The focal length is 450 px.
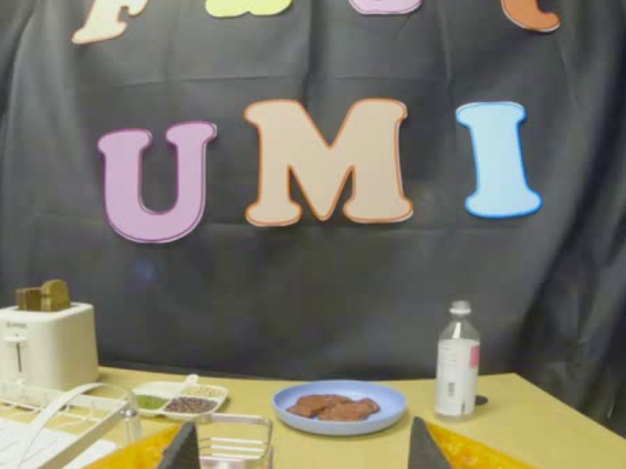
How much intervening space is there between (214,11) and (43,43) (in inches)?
20.16

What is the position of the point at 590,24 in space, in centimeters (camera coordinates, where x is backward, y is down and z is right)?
(-90.3, -65.1, 72.8)

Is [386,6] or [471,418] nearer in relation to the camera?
[471,418]

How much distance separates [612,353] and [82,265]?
127.9 centimetres

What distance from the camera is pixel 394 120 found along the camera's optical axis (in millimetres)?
983

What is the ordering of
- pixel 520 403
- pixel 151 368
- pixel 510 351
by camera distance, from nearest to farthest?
pixel 520 403, pixel 510 351, pixel 151 368

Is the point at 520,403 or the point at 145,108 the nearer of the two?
the point at 520,403

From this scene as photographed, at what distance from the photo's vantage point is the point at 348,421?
56.9 centimetres

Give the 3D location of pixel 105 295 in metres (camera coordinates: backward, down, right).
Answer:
(-0.995, 0.164, -0.496)

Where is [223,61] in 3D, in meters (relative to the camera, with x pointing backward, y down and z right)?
(-1.036, -0.497, -0.222)

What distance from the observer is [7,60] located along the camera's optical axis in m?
0.990

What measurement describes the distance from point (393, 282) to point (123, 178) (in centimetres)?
69.0

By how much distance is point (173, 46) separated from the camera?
3.448 feet

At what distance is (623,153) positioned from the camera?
34.51 inches

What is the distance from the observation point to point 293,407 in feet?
2.079

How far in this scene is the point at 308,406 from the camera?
0.632 m

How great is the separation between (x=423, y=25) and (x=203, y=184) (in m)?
0.702

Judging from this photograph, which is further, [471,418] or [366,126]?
[366,126]

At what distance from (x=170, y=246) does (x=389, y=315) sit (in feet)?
1.702

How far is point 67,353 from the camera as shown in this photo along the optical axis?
0.613 m

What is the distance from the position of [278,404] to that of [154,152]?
732 millimetres

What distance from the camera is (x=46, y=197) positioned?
99.8 cm

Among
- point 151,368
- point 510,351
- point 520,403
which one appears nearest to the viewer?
point 520,403
